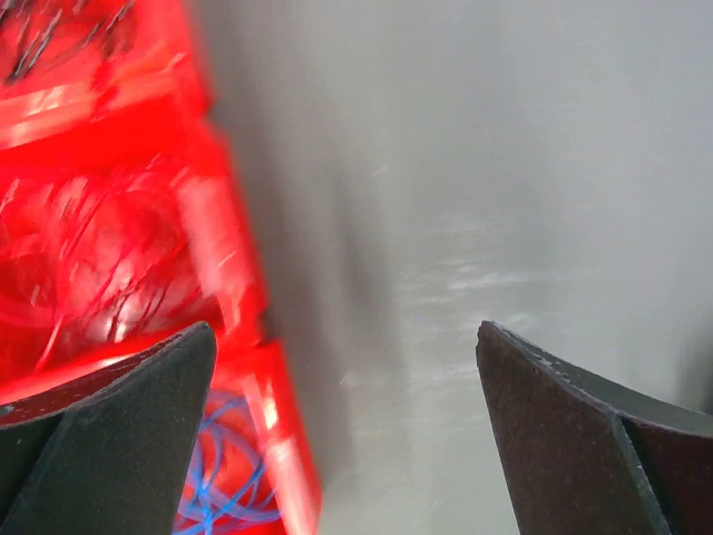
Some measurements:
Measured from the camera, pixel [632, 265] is 25.6 cm away.
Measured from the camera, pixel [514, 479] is 11.6 cm away.
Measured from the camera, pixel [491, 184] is 25.7 cm away.
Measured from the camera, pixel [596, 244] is 25.6 cm away.
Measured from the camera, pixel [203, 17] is 25.7 cm away.
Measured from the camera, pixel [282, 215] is 26.1 cm away.
